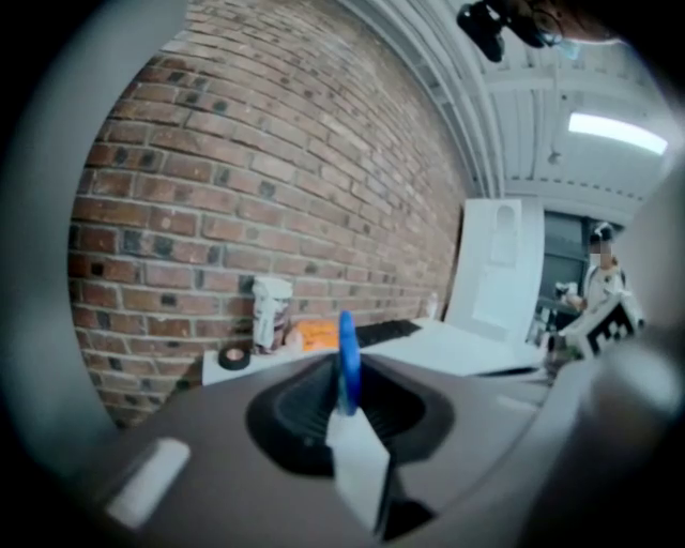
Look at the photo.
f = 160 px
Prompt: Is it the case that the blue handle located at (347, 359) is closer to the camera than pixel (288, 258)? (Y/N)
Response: Y

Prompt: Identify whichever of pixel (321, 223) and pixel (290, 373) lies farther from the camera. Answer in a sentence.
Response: Of pixel (321, 223) and pixel (290, 373), the more remote from the camera is pixel (321, 223).

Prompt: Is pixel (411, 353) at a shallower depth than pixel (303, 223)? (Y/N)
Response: N

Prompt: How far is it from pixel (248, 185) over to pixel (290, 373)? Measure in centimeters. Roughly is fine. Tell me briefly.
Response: Pixel (248, 185) and pixel (290, 373) are 40 cm apart.

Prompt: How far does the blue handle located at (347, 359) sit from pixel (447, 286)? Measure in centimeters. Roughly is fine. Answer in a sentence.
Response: From pixel (447, 286) to the blue handle located at (347, 359) it is 170 cm.

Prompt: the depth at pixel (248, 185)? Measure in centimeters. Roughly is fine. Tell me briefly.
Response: The camera depth at pixel (248, 185) is 32 cm.

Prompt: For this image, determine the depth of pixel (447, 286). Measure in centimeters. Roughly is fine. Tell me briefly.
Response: The distance between the lens and pixel (447, 286) is 144 cm.

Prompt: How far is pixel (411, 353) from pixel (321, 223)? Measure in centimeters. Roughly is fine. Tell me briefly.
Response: The 3D distance between pixel (411, 353) and pixel (321, 223) comes to 53 cm.

